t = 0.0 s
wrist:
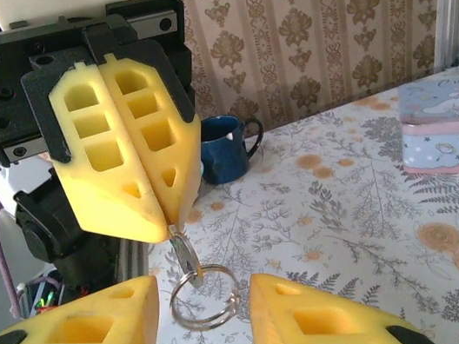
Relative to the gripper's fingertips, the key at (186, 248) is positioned 0.005 m left, 0.002 m up and 0.016 m forward.
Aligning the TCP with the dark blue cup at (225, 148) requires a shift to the right.
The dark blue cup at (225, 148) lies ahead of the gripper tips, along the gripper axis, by 0.405 m.
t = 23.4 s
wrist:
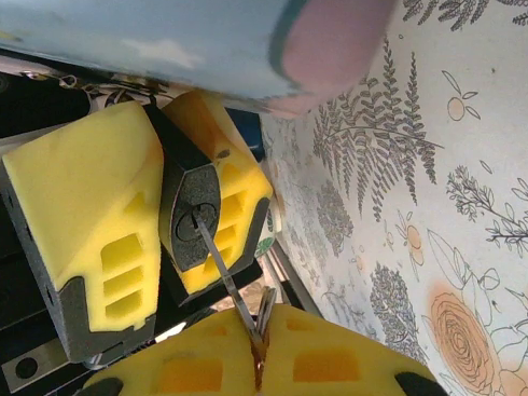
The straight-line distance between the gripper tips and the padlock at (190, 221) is 0.028 m.
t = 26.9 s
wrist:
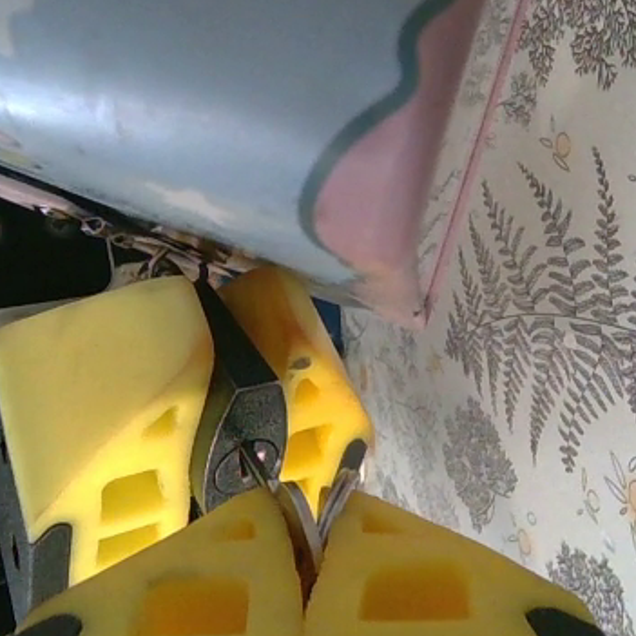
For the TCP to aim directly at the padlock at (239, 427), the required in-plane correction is 0.009 m left and 0.005 m up.
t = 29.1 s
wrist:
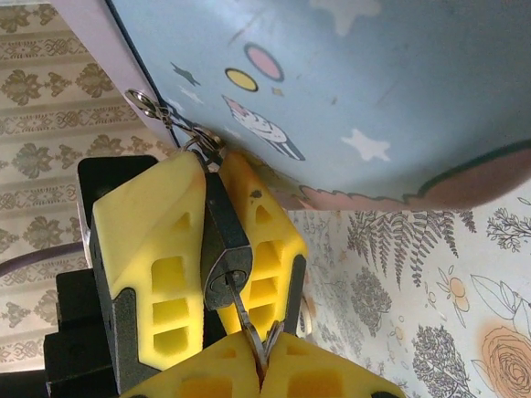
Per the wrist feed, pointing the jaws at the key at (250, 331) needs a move up.
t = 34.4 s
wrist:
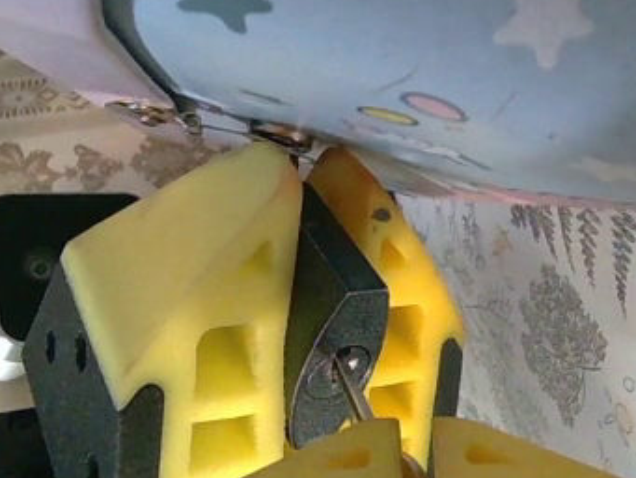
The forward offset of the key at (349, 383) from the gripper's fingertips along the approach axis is 0.017 m.
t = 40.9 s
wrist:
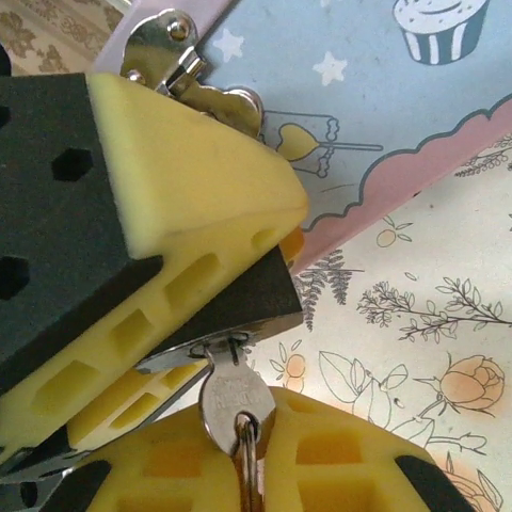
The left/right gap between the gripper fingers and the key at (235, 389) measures 0.003 m left.
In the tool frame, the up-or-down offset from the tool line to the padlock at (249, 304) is 0.034 m up.
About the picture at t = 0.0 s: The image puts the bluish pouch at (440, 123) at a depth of 0.394 m.
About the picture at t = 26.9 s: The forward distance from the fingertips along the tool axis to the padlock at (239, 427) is 0.016 m.
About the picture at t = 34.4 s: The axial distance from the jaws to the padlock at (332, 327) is 0.016 m.
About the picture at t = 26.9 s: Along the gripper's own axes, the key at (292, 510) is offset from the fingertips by 0.001 m left, 0.010 m up and 0.006 m back.
